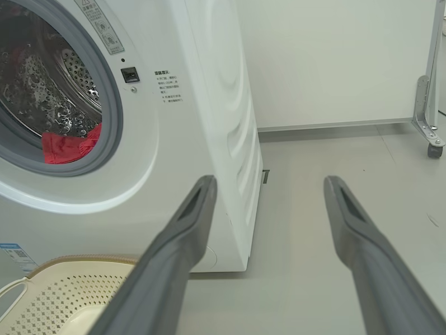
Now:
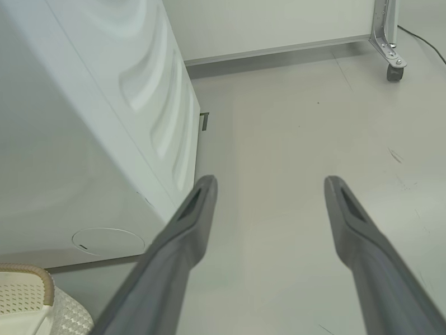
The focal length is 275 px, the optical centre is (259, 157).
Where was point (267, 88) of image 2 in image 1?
[319, 155]
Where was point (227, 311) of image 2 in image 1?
[276, 329]
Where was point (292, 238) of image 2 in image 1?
[336, 279]
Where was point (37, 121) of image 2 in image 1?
[184, 155]
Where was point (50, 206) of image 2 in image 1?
[164, 216]
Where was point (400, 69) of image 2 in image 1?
[440, 148]
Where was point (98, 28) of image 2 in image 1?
[222, 104]
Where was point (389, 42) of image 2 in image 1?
[430, 125]
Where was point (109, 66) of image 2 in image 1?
[224, 127]
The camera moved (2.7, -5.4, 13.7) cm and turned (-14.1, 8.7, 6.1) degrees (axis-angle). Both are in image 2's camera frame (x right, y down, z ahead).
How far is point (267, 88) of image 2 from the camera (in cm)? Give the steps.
In image 1: (319, 155)
Lens distortion: small
With the camera's turn undone = (319, 155) rotated by (14.1, -8.7, -6.1) degrees = (273, 82)
Shift in x = 273 − 267 = 6 px, too small to triangulate
Depth by eye ≈ 83.3 cm
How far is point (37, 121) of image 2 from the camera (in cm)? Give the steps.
In image 1: (184, 155)
Lens distortion: too large to triangulate
Depth by eye ≈ 25.3 cm
